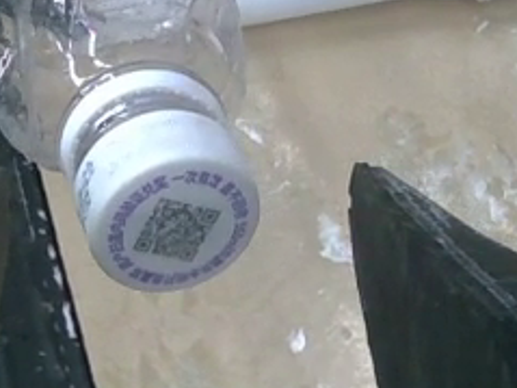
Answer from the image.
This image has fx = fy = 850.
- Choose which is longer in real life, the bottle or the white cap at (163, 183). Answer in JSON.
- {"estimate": "bottle"}
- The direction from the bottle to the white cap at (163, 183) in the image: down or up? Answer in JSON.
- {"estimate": "down"}
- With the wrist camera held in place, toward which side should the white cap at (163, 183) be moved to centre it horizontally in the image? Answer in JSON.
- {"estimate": "right"}
